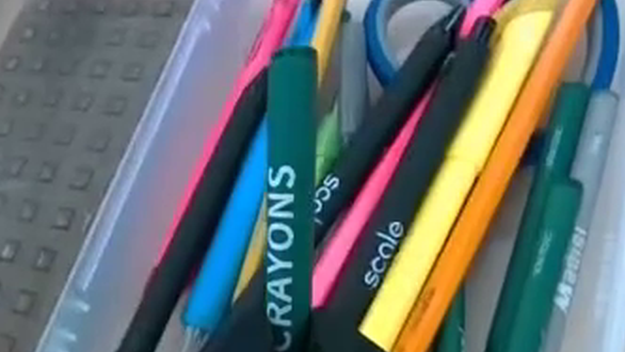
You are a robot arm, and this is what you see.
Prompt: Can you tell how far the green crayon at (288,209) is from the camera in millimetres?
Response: 93

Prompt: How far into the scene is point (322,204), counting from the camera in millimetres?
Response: 164

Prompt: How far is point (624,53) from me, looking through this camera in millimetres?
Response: 178

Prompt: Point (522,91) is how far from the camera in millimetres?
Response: 174

